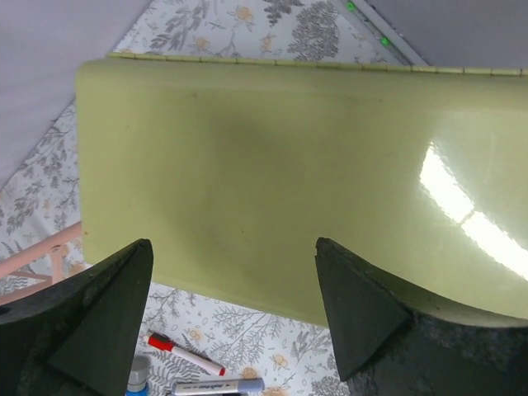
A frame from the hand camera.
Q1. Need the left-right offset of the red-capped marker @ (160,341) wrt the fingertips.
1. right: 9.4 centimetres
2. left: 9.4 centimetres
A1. 2

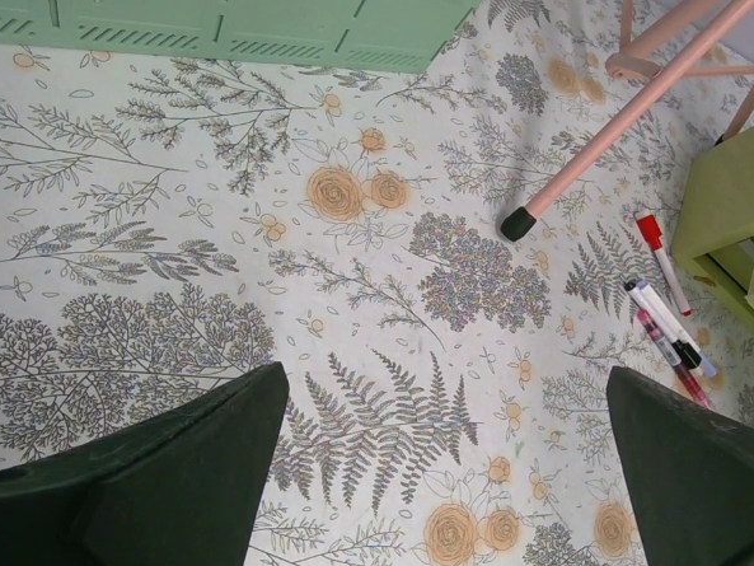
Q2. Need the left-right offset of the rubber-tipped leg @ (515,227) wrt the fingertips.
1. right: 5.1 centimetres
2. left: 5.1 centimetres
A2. 1

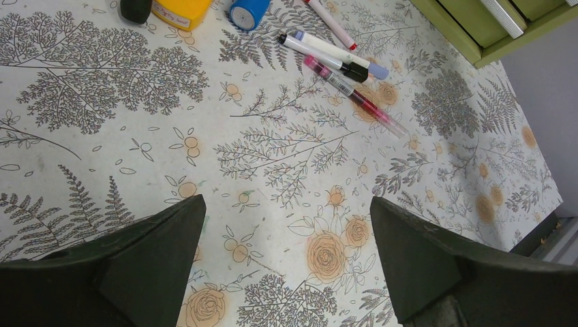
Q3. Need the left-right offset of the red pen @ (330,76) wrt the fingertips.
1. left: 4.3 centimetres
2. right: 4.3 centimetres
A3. 2

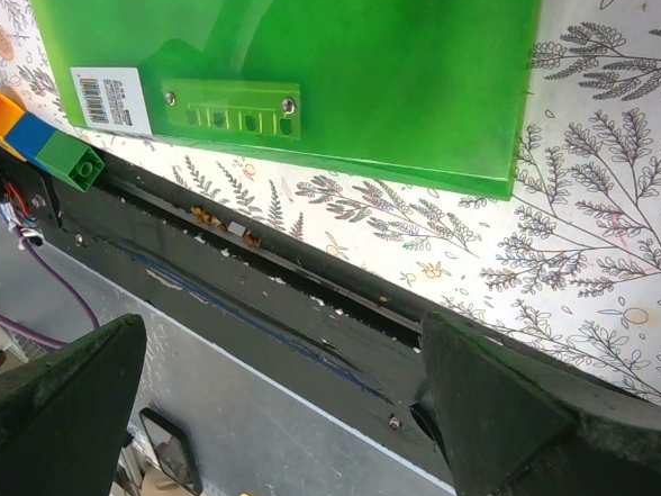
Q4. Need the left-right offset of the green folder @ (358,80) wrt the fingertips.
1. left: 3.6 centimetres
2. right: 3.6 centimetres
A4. 2

